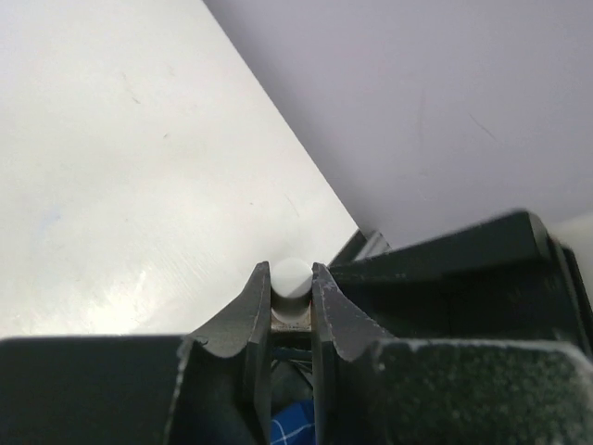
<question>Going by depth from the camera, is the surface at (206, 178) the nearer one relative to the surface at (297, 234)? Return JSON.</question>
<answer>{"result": true}</answer>
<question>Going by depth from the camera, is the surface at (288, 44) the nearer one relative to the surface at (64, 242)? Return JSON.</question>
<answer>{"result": false}</answer>
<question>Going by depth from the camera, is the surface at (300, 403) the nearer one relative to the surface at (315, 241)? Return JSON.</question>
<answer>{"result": true}</answer>
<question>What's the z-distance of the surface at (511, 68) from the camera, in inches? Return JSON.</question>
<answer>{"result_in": 22.6}</answer>
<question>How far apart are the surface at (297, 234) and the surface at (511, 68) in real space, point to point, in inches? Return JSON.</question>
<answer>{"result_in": 17.6}</answer>
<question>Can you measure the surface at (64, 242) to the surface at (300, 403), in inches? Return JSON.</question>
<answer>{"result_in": 14.5}</answer>
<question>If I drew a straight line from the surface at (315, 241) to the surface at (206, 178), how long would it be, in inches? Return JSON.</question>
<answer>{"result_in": 9.5}</answer>
